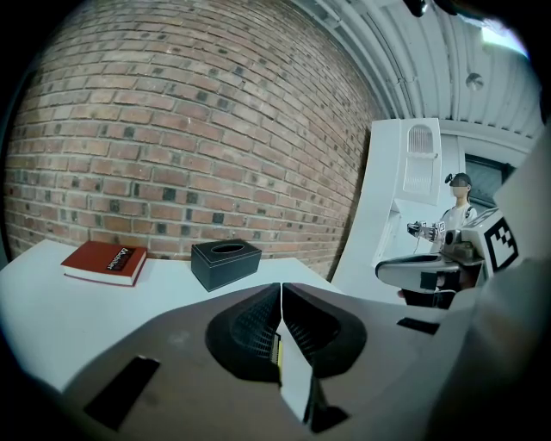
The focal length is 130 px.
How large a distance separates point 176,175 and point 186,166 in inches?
1.68

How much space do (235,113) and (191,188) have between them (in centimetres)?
30.5

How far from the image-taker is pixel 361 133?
0.818m

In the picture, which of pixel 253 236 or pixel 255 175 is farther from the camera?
pixel 253 236

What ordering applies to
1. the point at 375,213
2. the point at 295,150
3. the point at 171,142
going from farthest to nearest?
1. the point at 375,213
2. the point at 295,150
3. the point at 171,142

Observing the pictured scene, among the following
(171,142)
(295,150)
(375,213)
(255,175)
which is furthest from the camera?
(375,213)

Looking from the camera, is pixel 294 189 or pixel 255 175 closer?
pixel 255 175

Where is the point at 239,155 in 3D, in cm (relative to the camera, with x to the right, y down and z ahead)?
(-13.5, -23.5, 43.1)

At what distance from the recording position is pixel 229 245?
0.419 meters

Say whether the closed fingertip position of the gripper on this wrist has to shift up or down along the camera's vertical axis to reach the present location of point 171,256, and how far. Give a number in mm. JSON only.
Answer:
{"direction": "down", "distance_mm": 76}

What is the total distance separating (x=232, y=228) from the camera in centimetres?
49.3

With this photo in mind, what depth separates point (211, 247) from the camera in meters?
0.368

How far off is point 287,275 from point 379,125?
1.280m

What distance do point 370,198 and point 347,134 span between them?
18.74 inches

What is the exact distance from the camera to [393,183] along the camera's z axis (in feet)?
2.247

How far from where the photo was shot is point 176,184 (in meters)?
0.346

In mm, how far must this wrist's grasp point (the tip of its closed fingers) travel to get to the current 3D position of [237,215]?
419

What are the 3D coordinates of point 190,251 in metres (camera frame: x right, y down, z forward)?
(-0.319, 0.117, 0.420)

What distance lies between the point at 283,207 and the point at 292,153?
249mm

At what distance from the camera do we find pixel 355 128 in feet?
2.508

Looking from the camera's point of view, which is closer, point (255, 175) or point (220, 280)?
point (220, 280)

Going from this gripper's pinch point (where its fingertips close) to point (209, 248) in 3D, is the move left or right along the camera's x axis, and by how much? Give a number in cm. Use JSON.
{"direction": "left", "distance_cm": 21.1}

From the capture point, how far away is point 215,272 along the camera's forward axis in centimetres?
30.7

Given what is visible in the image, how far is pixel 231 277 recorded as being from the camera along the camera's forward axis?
36.0cm

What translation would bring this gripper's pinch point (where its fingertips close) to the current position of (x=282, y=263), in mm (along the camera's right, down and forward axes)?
(18, 150, 487)

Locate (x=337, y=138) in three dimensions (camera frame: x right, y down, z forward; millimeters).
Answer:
(376, -510, 684)

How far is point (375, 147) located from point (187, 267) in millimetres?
1342
